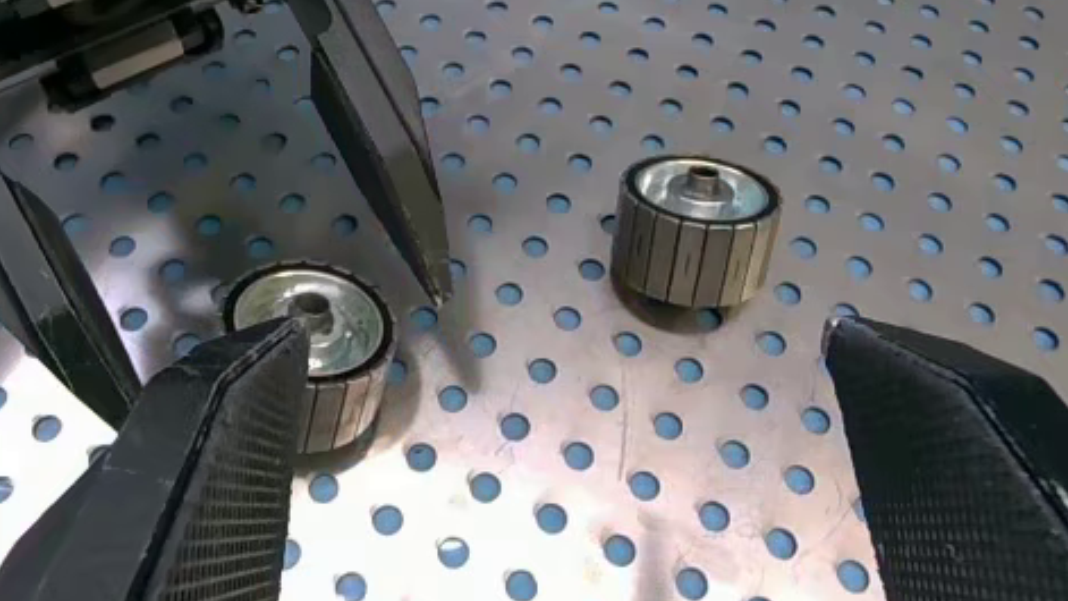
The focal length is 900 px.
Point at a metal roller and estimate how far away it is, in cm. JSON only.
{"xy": [697, 216], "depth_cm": 19.9}
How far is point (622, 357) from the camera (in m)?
0.210
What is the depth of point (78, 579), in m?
0.060
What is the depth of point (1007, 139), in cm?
25.2
